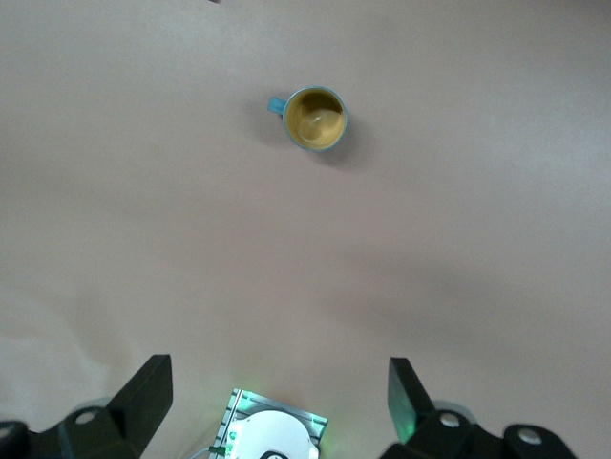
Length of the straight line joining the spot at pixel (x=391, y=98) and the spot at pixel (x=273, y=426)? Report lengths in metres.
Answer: 0.613 m
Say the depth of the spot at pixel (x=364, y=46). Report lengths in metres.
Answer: 0.532 m
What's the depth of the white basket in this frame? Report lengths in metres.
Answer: No white basket visible
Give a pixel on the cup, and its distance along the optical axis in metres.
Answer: (x=315, y=117), 0.565 m
